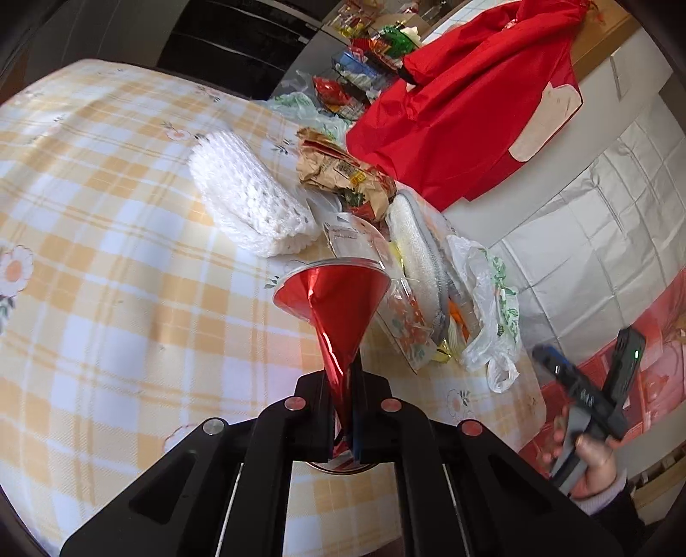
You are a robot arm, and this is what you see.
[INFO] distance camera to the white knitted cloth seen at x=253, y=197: 0.178 m
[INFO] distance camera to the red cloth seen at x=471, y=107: 0.408 m
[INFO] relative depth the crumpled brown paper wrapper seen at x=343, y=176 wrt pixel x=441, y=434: 0.200 m
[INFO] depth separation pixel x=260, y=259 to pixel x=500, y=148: 0.258 m
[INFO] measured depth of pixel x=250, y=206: 0.178 m
